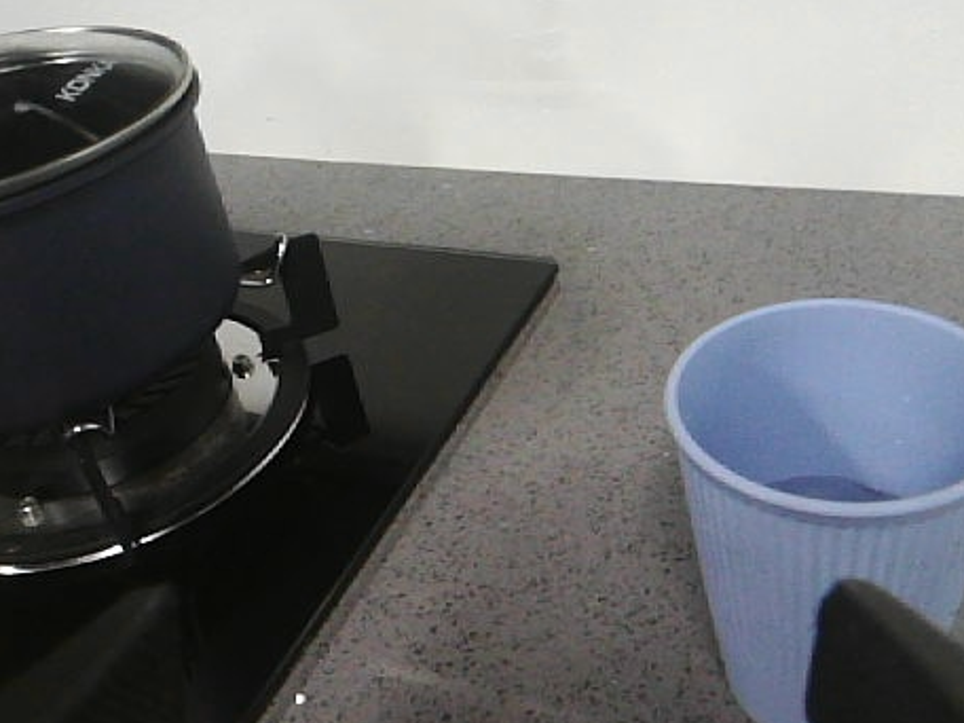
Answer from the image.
To get the pot at (30, 250) centred in the shot as soon as possible, should the camera turn right or left?
A: right
B: left
B: left
Hooking the light blue ribbed cup at (853, 432) and towing it rightward across the picture would take it which way, away from the centre or toward the centre?
A: toward the centre
B: away from the centre
B: away from the centre
